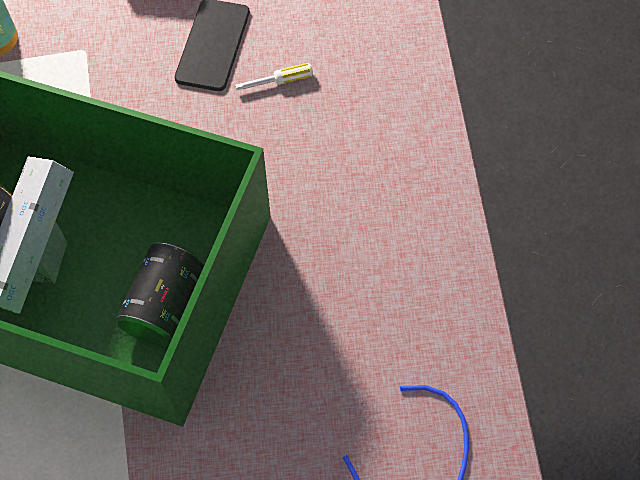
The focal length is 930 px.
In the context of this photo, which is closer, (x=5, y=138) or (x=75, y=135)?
(x=75, y=135)

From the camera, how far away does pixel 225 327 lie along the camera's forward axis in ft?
3.827

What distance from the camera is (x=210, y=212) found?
1.236m

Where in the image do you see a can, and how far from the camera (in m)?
[160,293], 1.105 m

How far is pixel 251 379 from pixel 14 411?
28.6 centimetres

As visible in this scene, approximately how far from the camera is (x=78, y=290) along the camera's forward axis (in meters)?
1.186

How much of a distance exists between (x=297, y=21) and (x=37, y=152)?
0.423 meters

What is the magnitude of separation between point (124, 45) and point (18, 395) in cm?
53.6

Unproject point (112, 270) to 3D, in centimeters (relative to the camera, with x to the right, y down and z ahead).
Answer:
(-26.7, 3.9, 119.9)

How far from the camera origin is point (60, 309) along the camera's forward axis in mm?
1175

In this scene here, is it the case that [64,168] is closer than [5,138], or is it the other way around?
[64,168]

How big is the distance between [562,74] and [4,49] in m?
1.550

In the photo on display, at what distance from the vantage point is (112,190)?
1252 mm

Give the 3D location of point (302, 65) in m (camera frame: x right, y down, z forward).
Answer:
(-0.025, -0.248, 1.322)

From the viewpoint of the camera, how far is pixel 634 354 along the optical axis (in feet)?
6.863

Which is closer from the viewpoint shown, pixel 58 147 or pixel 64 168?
pixel 64 168

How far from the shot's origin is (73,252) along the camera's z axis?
1211mm

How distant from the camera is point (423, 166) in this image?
127.1 centimetres
